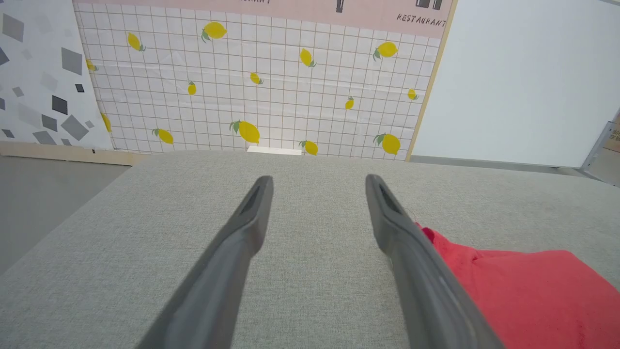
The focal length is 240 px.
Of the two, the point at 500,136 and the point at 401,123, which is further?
the point at 500,136

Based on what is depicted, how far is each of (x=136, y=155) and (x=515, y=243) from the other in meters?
1.238

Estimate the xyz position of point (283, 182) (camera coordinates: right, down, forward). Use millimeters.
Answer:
(-40, 25, 367)

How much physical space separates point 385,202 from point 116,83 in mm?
1109

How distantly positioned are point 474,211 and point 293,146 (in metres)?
0.733

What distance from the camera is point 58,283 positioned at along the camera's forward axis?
20.6 cm

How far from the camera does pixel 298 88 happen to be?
0.876m

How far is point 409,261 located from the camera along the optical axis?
69 millimetres

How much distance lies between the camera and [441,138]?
1.171 meters

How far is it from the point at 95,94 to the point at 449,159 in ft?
5.277

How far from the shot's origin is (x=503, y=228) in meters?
0.309

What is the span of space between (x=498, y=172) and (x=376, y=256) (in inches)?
16.30

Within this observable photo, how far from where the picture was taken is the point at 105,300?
19.6 centimetres

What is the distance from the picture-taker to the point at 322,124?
3.092 ft

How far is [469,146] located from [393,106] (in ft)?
1.931

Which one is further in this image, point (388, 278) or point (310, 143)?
point (310, 143)

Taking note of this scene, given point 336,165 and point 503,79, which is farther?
point 503,79

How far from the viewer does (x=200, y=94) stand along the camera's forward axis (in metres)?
0.878

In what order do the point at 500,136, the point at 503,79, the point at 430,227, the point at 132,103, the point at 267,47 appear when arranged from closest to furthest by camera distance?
1. the point at 430,227
2. the point at 267,47
3. the point at 132,103
4. the point at 503,79
5. the point at 500,136

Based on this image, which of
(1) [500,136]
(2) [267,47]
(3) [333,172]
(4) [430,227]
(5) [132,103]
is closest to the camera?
(4) [430,227]

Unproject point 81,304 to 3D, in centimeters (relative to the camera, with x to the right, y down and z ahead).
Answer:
(-19.5, 12.0, 19.1)

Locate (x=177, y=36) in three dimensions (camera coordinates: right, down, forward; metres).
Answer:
(-0.443, -0.436, 0.781)

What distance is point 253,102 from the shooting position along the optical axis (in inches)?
35.25
